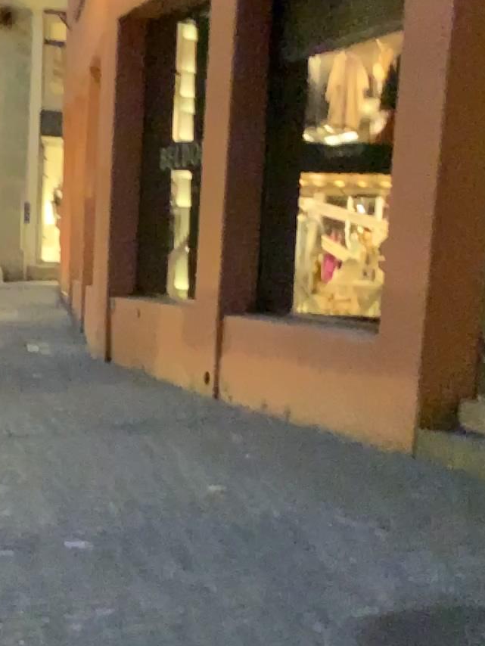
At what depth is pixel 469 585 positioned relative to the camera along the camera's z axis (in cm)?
404

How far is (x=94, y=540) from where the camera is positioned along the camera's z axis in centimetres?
453

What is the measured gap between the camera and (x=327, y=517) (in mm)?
4968

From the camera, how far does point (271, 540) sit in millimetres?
4577
